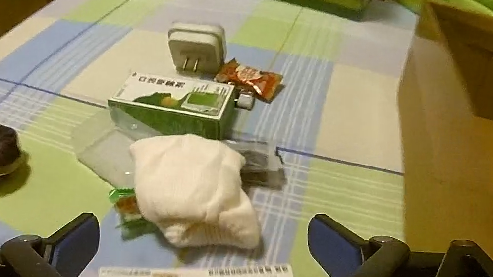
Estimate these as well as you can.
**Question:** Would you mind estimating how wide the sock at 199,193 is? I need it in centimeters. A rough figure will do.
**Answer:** 7 centimeters

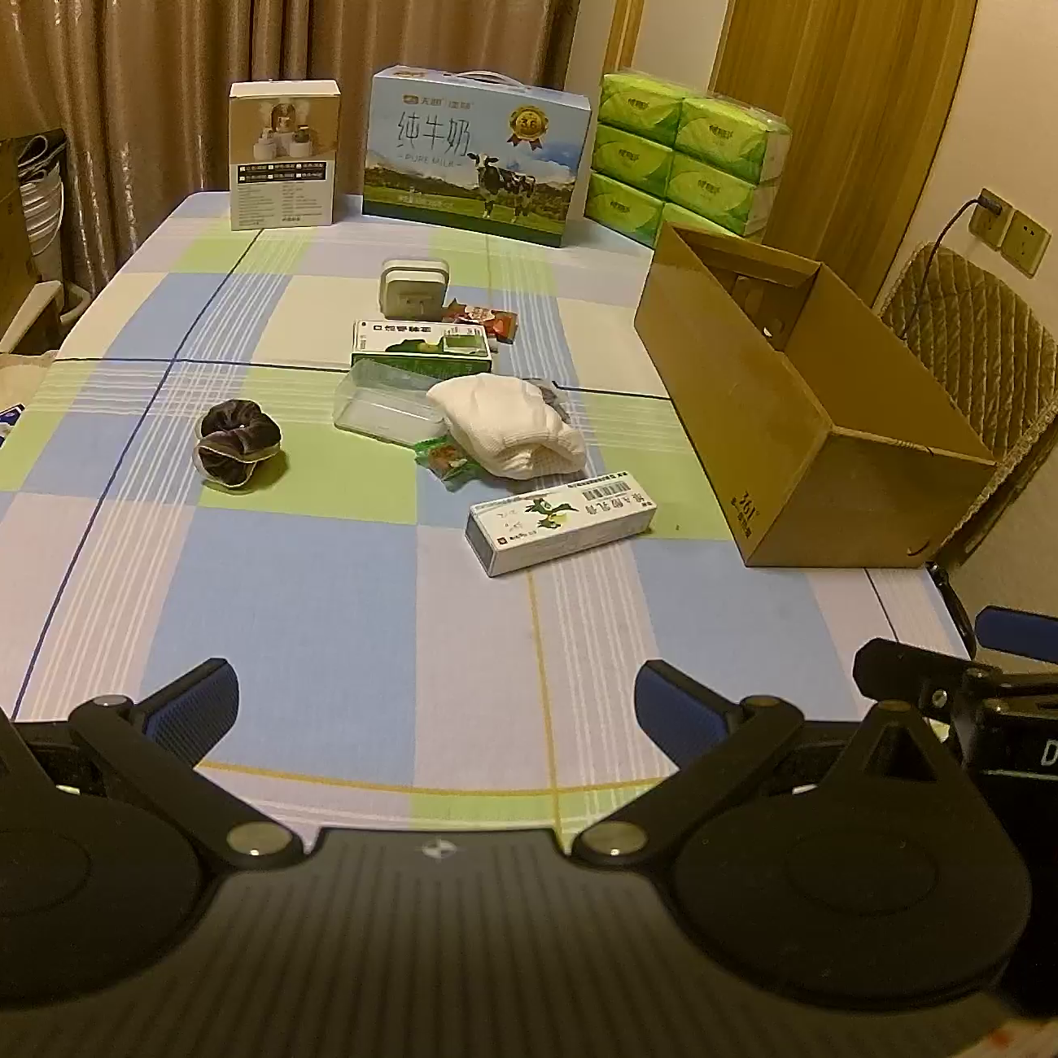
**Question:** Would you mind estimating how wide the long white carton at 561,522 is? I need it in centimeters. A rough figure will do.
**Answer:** 5 centimeters

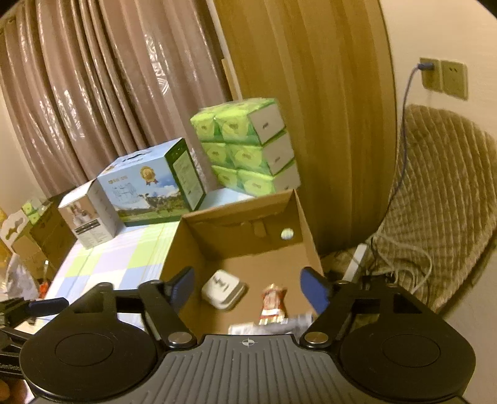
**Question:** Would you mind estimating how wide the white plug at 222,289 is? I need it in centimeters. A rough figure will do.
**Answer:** 7 centimeters

